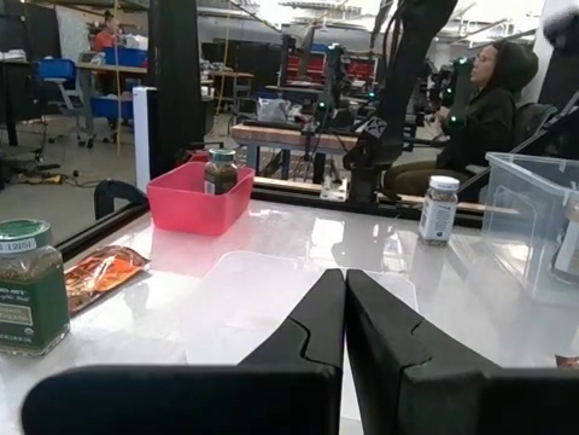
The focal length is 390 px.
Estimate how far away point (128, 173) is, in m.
3.77
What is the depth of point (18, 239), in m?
0.29
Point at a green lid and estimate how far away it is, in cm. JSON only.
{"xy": [15, 236], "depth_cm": 29.0}
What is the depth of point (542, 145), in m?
0.70
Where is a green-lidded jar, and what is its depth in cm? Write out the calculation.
Position in the image: (21, 270)
Edges: (15, 220), (32, 356)
Size in the image = √((32 − 15)² + (356 − 220)²) = 137 px
Physical size ≈ 11.3 cm
Distance = focal length × physical size / size in the image = 390 × 11.3 / 137 = 32.2 cm
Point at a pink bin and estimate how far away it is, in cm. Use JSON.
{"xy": [194, 212], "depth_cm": 58.2}
